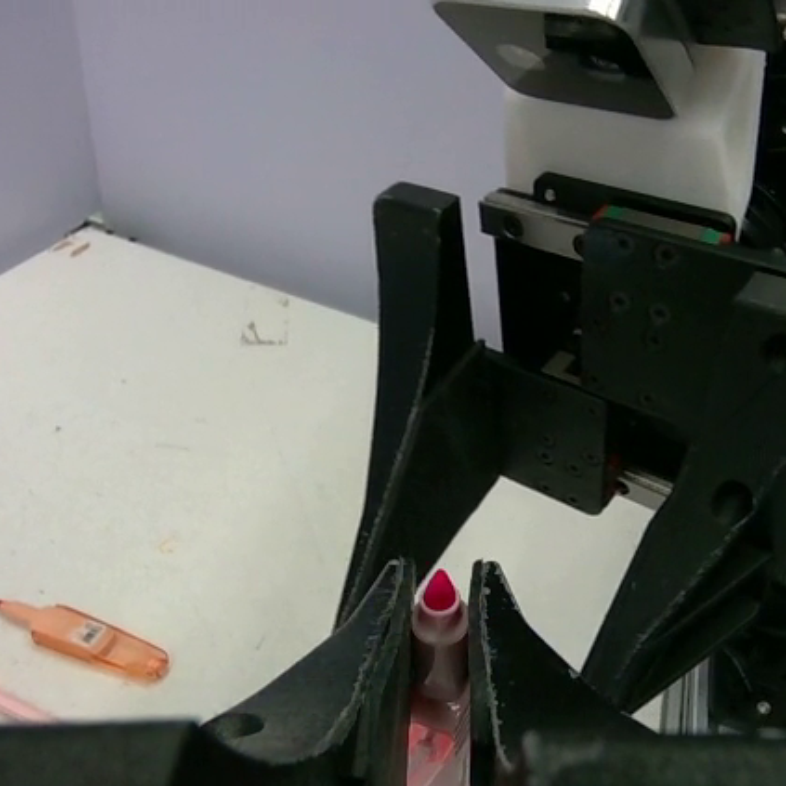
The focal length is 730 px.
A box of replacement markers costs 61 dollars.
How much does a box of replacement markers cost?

61 dollars

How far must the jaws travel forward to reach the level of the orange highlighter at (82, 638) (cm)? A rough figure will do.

13 centimetres or so.

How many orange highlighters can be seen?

There is one orange highlighter.

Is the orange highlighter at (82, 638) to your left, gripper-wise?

yes

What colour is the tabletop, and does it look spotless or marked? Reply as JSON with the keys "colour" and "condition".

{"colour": "white", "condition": "marked"}

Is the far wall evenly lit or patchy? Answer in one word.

Evenly

